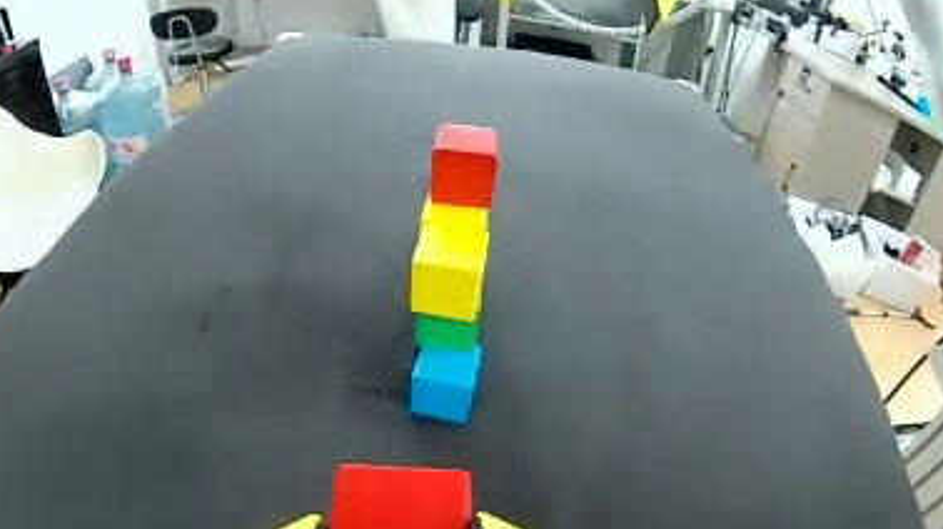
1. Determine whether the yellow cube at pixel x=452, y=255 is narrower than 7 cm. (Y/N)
Y
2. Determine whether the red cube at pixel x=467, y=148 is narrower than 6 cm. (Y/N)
Y
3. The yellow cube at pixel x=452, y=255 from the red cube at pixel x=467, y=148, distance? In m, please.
0.054 m
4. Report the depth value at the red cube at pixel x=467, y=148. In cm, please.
23.5 cm
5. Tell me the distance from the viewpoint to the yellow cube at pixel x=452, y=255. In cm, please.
22.6 cm
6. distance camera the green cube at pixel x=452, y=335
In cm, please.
25.7 cm
